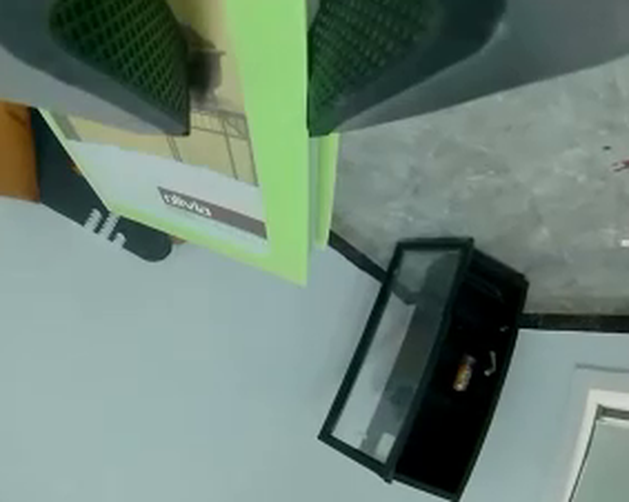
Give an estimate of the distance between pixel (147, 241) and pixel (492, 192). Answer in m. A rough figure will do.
1.3
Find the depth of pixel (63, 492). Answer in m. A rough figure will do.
1.0
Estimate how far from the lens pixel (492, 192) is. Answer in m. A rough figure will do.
1.2
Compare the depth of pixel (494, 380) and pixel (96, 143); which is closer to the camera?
pixel (96, 143)
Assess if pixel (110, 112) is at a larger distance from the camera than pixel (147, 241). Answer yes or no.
no
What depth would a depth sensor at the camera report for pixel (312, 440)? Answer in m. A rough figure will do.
1.7
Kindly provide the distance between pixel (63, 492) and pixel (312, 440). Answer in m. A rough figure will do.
1.3
